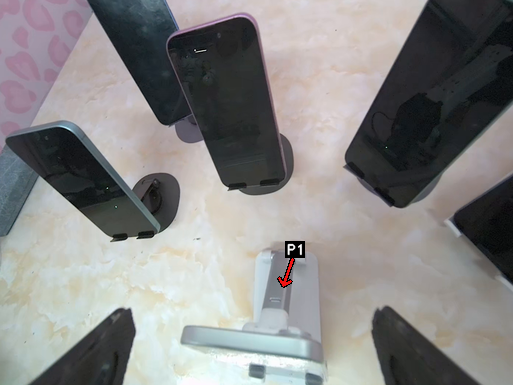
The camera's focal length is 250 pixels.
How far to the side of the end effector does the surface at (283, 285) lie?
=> right by 29 mm
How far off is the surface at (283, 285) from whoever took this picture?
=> about 212 mm
